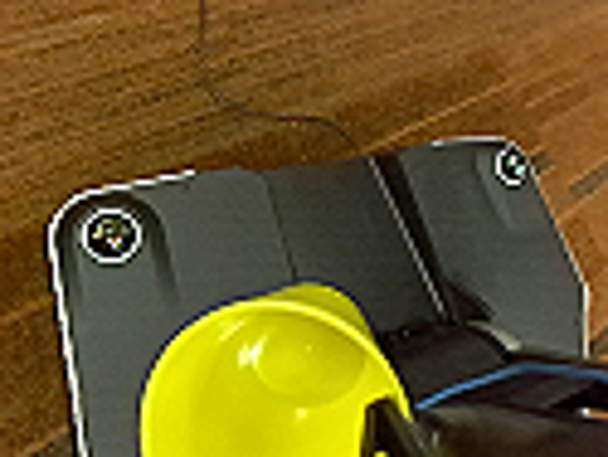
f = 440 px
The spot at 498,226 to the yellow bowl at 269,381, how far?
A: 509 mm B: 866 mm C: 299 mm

A

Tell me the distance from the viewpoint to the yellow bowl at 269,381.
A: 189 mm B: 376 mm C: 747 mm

A

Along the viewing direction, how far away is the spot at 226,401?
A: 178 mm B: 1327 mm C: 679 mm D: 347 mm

A

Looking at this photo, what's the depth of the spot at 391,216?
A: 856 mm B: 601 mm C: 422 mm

B

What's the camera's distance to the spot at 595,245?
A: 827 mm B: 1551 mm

A

